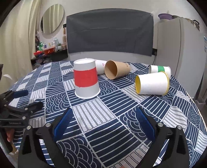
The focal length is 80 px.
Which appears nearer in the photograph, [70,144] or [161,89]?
[70,144]

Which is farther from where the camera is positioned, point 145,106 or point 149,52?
point 149,52

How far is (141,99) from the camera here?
0.651ft

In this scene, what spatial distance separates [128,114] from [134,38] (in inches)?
36.85

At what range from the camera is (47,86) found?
256 mm

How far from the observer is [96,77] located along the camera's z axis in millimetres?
206

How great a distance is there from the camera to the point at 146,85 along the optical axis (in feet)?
0.608

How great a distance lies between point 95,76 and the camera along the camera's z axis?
197 mm

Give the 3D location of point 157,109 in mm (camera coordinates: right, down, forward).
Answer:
(137, 59, 162)

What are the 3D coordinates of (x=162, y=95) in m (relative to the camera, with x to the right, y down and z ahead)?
(0.193, 0.032, 0.205)

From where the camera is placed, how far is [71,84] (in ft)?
0.865

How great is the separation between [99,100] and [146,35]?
990 millimetres

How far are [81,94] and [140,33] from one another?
975 millimetres

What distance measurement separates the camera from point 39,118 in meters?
0.134

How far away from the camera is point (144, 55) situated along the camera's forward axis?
856mm

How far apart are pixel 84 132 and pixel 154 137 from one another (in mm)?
114

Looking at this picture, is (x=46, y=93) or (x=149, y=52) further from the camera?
(x=149, y=52)
